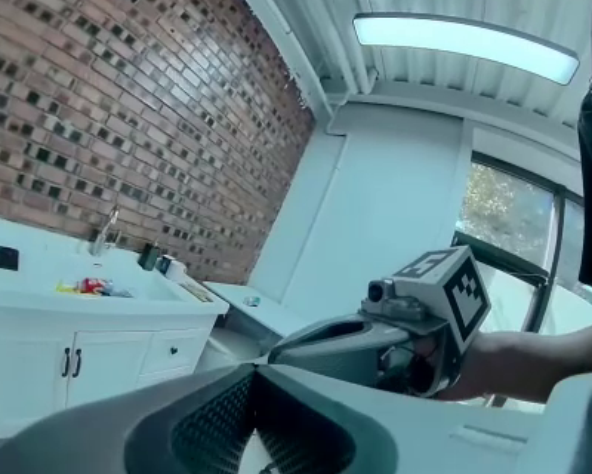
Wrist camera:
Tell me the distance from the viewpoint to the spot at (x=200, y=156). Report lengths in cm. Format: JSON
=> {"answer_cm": 116}
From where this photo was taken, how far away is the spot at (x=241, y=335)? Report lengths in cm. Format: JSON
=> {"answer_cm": 152}
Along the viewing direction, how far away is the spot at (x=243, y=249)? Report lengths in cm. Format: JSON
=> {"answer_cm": 177}
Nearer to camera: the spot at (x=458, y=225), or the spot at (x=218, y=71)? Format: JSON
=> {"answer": "spot at (x=218, y=71)"}
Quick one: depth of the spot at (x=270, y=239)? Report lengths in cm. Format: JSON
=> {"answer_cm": 201}
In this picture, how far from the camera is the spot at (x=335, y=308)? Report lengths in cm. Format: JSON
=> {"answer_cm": 163}
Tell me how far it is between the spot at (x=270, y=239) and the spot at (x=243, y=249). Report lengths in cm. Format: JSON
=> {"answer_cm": 31}
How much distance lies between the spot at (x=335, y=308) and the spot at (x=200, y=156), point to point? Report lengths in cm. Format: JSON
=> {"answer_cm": 138}
